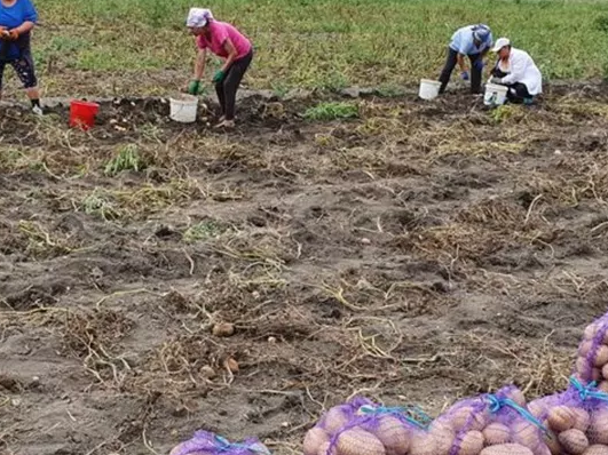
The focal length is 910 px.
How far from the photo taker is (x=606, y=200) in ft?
26.3

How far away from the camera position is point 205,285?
223 inches

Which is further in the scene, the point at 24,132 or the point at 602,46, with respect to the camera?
the point at 602,46

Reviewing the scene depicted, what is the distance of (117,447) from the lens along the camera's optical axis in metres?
3.89

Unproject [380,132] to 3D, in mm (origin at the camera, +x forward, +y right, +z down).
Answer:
(10174, 840, -1059)

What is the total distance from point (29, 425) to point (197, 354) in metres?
1.00

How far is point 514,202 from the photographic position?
7769 millimetres

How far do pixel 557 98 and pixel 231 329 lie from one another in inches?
363

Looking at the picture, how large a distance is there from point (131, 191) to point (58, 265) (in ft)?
5.41

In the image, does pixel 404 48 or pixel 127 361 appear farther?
pixel 404 48

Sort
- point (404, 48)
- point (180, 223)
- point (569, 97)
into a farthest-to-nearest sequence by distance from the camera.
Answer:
point (404, 48) > point (569, 97) > point (180, 223)

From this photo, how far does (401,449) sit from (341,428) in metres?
0.17

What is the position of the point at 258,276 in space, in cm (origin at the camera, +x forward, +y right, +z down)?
(586, -30, 31)

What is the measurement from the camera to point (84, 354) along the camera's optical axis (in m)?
4.68

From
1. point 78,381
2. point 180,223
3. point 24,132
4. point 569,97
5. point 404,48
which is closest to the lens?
point 78,381

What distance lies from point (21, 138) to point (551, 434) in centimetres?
700

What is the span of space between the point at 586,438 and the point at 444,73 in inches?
394

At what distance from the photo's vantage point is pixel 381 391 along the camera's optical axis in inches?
179

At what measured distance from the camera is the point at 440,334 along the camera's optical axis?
521 centimetres

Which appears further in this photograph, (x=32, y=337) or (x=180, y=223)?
(x=180, y=223)

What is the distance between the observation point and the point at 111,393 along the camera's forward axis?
14.1 ft

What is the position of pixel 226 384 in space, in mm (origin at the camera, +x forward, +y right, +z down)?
(4469, -383, 768)

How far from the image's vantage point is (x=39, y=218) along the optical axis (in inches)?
259
